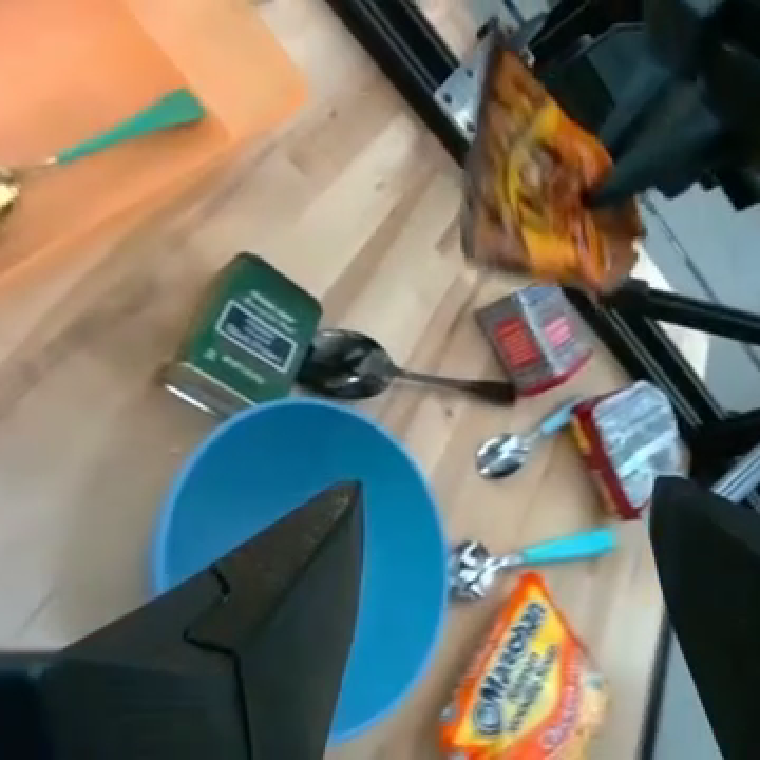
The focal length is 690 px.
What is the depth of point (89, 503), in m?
0.311
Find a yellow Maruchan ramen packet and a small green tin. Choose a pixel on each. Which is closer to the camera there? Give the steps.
Yellow Maruchan ramen packet: at (524, 710), depth ≈ 40.6 cm
Small green tin: at (229, 372), depth ≈ 34.5 cm
Compare the depths: 34.5 < 40.6
Closer: small green tin
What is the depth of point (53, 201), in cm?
34.0
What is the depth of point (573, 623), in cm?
51.5
